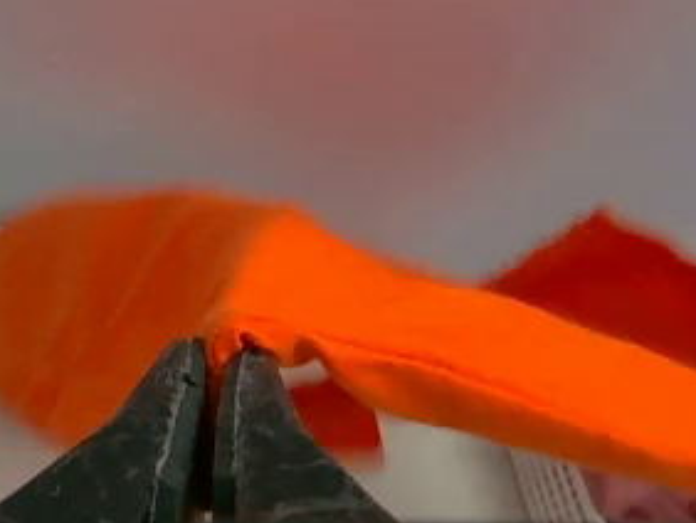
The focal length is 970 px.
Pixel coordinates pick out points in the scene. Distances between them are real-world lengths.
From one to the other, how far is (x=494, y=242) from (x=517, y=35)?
25.1 cm

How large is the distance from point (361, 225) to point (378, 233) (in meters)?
0.022

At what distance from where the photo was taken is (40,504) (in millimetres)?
83

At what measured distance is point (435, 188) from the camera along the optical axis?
2.467ft

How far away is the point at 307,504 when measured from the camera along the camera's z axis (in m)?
0.085

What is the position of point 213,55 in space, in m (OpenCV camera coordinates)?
(-0.081, -0.124, 0.578)

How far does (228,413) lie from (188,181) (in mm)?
582

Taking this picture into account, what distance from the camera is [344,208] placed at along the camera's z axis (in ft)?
2.453

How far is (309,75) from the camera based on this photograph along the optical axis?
61.2 centimetres

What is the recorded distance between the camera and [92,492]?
0.086 metres

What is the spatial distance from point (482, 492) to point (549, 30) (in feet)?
1.281

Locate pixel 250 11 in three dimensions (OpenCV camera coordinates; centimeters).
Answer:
(-5.6, -14.4, 55.5)

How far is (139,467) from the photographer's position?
0.093 meters

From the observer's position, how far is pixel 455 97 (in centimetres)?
66.1

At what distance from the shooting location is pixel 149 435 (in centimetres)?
10.2

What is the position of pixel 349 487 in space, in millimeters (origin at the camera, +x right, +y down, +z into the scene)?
(0, 21, 90)
